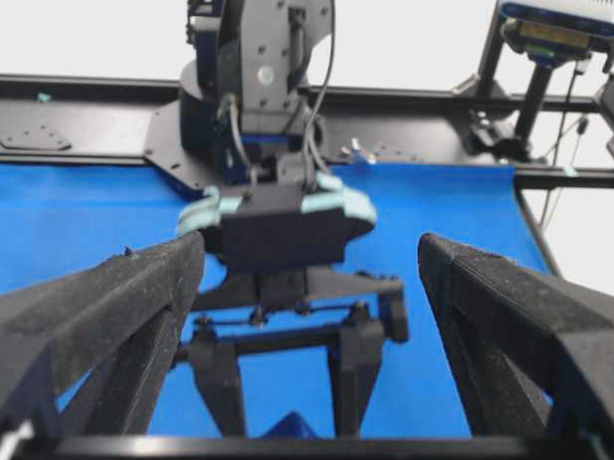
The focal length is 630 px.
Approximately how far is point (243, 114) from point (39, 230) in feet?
1.15

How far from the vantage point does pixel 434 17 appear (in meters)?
1.03

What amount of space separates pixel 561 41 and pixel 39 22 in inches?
31.76

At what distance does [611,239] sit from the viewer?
26.43 inches

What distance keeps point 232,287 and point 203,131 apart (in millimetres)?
366

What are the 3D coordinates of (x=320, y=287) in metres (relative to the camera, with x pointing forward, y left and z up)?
(0.330, -0.007, -0.030)

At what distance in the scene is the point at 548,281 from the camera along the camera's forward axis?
118 millimetres

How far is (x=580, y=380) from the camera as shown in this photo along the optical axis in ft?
0.28

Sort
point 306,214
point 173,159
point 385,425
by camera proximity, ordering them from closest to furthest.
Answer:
1. point 306,214
2. point 385,425
3. point 173,159

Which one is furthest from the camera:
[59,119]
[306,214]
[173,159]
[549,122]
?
[549,122]

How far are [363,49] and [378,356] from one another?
29.34 inches

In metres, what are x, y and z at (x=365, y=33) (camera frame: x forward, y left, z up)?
(1.012, -0.094, 0.316)

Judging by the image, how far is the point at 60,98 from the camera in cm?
79.5

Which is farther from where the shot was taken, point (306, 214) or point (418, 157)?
point (418, 157)

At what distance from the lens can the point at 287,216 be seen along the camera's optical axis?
29.2cm

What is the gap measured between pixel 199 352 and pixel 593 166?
2.027 feet

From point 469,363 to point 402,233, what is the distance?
522mm

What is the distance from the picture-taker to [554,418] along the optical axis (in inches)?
3.59

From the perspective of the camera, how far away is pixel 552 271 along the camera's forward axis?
0.62 m

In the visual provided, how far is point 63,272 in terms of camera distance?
0.58 meters

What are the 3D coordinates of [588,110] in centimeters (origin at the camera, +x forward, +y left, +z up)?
(86.5, -38.6, 16.4)

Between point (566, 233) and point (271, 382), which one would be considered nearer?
point (271, 382)
